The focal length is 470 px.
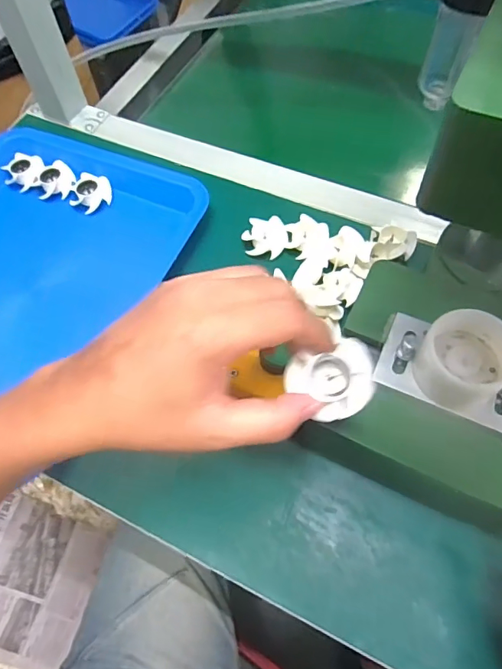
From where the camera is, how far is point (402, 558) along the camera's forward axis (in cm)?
34.2

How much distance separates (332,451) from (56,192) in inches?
15.41

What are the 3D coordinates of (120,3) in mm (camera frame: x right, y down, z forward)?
(-456, -1157, 1659)

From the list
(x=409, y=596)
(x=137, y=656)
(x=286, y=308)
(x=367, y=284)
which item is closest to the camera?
(x=286, y=308)

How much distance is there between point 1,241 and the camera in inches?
21.29

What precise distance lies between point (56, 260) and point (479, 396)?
0.476 metres

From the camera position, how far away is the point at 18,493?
0.898m

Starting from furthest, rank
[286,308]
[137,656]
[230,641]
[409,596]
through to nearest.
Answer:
[230,641]
[137,656]
[409,596]
[286,308]

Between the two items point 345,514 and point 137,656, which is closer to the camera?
point 345,514

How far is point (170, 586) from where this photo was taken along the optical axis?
497 mm

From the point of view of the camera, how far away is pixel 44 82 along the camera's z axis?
1.749ft

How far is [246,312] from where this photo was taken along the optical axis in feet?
0.692

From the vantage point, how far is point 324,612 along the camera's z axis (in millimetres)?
330

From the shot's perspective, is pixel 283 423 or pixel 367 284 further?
pixel 367 284

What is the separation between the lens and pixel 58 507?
0.900 metres

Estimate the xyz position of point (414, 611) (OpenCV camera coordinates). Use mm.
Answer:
(113, 192, 325)

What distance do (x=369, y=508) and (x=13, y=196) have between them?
48.8cm

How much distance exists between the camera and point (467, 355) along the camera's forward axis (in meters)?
0.312

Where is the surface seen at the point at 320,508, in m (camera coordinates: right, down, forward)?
(0.053, 0.133, 0.358)

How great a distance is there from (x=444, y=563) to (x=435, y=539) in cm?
1.7

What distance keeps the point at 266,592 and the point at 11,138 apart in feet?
1.744

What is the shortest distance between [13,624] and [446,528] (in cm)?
80.2
